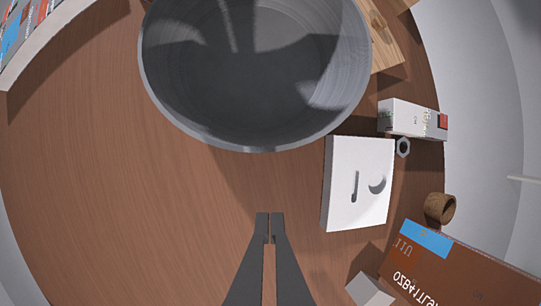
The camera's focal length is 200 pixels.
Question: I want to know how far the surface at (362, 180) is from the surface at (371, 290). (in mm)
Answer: around 120 millimetres

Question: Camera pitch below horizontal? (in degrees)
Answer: around 81°

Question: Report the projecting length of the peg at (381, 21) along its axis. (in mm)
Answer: around 9 millimetres

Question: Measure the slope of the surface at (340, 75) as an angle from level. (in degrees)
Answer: around 77°

